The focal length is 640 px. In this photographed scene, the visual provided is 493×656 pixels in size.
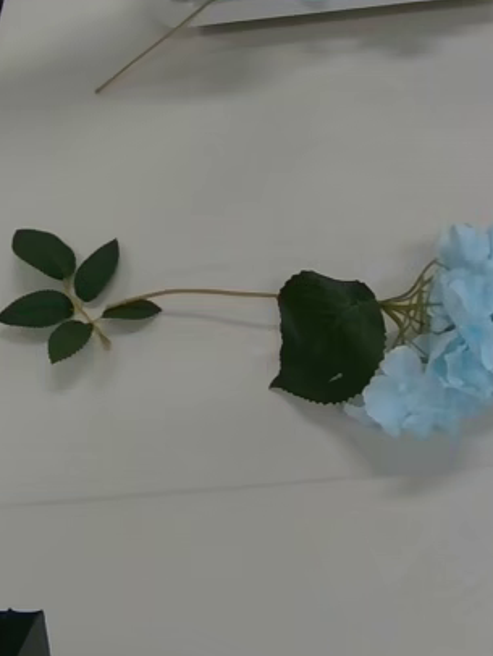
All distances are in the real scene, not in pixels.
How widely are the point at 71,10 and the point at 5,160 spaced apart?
8.88 inches

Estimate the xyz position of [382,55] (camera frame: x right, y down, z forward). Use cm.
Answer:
(13.0, -26.1, 59.6)

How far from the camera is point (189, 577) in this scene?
40.0 centimetres

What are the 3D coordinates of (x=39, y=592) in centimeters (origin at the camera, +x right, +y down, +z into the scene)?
(-13.2, 16.9, 41.1)

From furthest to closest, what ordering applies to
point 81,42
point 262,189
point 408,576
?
point 81,42
point 262,189
point 408,576

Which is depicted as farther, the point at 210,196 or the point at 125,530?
the point at 210,196

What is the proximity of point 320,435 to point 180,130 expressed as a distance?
32.3 cm

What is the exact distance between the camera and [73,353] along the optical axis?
18.53 inches

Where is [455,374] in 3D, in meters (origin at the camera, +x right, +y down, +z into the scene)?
(0.122, 0.027, 0.368)

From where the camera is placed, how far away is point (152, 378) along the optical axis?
0.471 m

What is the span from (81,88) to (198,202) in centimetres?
21.0

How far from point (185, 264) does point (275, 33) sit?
286mm

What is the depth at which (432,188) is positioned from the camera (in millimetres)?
514

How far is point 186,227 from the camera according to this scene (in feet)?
1.751

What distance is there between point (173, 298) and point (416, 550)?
25.3 centimetres

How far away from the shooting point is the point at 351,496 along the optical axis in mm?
408

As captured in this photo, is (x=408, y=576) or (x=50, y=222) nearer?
(x=408, y=576)

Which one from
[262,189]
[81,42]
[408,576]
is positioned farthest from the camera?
[81,42]

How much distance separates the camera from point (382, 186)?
20.52 inches

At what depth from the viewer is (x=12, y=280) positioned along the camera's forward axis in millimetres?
536

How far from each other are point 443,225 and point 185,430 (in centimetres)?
25.4

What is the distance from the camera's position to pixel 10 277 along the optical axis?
1.764 feet

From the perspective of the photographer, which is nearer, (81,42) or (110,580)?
(110,580)
